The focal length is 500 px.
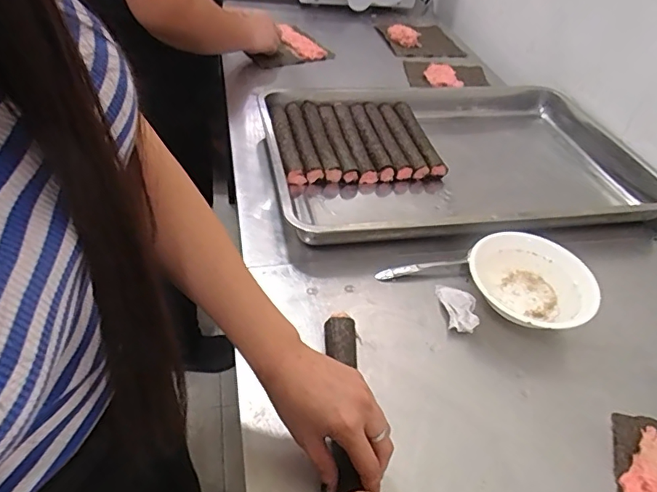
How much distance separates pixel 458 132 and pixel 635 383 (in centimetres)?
53.9

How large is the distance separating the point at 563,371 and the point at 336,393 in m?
0.297

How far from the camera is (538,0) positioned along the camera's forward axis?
112.2 cm

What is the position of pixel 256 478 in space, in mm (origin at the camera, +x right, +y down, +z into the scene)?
(-61, 200, 427)

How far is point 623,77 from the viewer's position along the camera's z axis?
102.3 centimetres

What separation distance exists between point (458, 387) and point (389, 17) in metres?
1.158

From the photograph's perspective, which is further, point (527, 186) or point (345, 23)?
point (345, 23)

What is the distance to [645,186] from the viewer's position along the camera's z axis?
765 millimetres

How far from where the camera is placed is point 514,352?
0.560 metres

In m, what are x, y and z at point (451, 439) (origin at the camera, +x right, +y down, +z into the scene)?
(0.116, 0.182, 0.468)

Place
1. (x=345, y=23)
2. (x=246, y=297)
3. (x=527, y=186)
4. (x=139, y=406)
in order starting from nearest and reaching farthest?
(x=139, y=406) < (x=246, y=297) < (x=527, y=186) < (x=345, y=23)

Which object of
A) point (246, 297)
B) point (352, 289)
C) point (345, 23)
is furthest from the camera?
point (345, 23)

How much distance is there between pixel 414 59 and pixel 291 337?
0.889 m

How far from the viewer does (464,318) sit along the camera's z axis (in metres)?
0.564

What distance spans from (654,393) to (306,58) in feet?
2.909

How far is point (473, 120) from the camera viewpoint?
0.969 metres

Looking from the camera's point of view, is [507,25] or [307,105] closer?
[307,105]

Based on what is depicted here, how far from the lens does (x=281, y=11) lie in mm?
1353

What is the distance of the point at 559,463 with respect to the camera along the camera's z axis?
0.466 m

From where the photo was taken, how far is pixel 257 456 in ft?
1.443

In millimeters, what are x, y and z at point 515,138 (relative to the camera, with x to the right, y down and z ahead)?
(347, -198, 924)

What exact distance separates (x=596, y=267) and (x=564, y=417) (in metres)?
0.230
